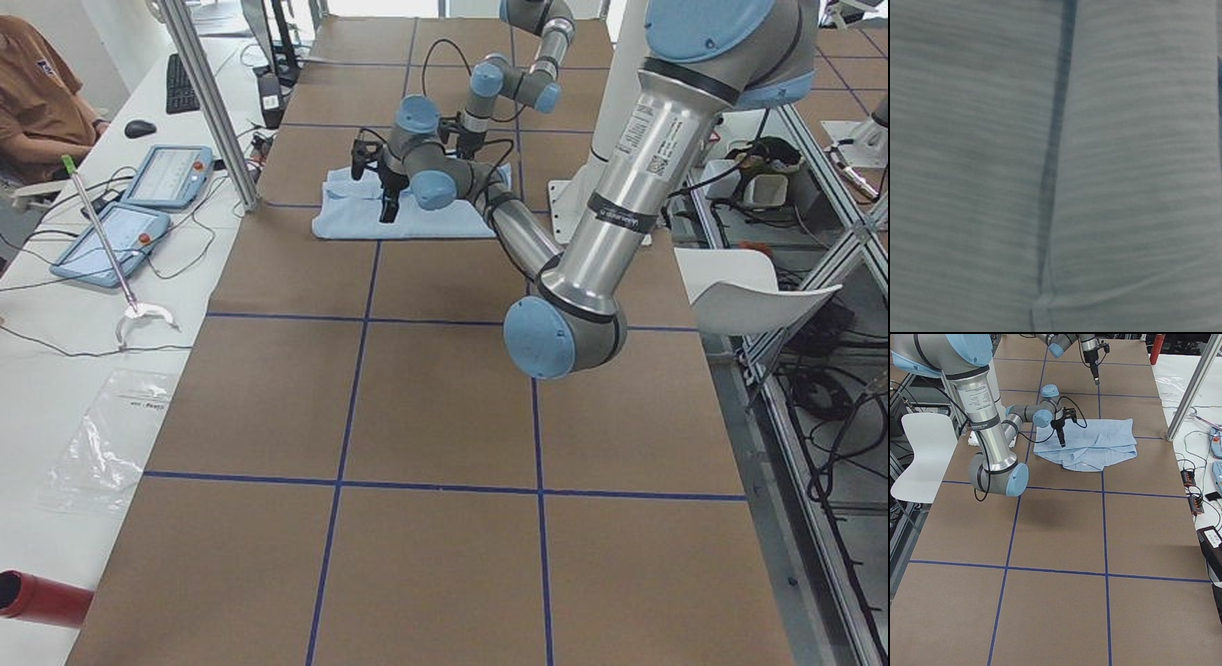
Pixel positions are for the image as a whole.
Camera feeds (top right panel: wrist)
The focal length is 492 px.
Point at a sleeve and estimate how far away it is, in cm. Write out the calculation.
Location: (1151, 119)
Endpoints: (1057, 170), (1219, 160)
Size in the image = sqrt((1219 - 1057)^2 + (170 - 160)^2) = 162 px
Real size ≈ 5.7 cm
Distance from the camera = focal length * real size / size in the image = 492 * 5.7 / 162 = 17.3 cm
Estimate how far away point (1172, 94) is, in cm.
17.2
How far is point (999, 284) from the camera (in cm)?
17.6
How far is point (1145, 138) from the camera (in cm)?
16.8
